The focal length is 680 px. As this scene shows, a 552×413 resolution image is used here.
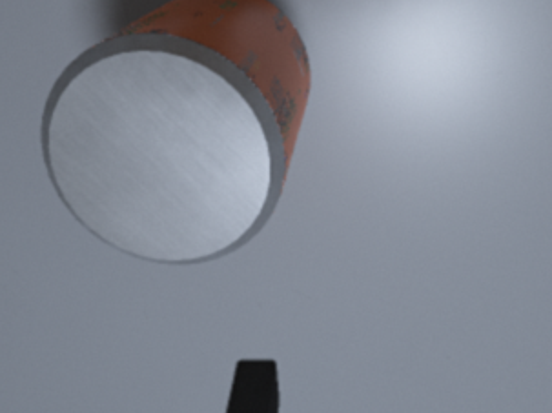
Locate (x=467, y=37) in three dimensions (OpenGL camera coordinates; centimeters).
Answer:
(8.1, 7.2, -28.7)

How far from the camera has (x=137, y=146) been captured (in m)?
0.206

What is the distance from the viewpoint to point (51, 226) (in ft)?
1.151

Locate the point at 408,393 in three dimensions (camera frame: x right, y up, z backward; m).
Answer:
(0.073, -0.103, -0.369)

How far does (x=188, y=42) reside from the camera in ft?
0.639

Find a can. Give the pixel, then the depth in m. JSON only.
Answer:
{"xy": [181, 126], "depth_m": 0.202}

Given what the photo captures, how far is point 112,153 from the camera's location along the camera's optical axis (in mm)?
208

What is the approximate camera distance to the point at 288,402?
1.250 feet

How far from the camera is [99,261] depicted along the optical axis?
0.356 metres

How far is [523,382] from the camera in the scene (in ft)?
1.171

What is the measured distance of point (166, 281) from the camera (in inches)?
14.03
